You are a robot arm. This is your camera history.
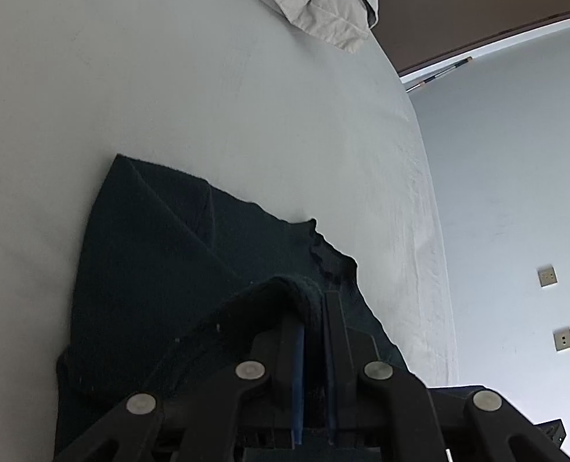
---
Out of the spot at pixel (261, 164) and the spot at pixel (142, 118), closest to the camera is the spot at pixel (142, 118).
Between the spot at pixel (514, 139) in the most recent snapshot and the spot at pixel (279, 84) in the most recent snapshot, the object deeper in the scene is the spot at pixel (514, 139) in the most recent snapshot.
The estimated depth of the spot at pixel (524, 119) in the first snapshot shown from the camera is 73.0 in.
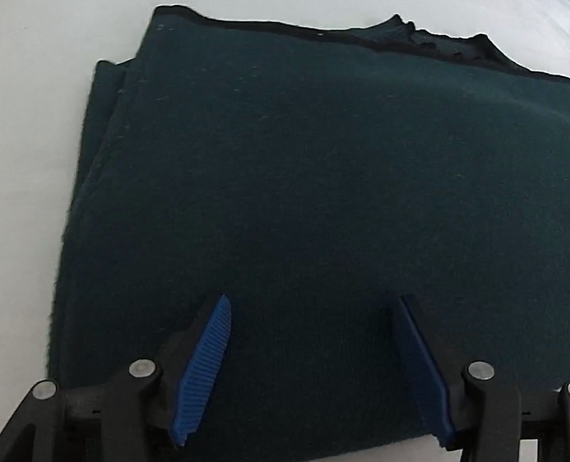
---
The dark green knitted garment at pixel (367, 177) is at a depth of 6.2 in.
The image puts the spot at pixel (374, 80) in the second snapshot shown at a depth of 7.7 in.
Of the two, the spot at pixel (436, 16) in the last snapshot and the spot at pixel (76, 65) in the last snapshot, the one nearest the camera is the spot at pixel (76, 65) in the last snapshot.
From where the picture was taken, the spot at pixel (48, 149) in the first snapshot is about 7.2 in away.
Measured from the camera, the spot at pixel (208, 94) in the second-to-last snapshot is 13.0 in away.
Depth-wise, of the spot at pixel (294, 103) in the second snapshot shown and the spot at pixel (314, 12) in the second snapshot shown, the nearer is the spot at pixel (294, 103) in the second snapshot shown.
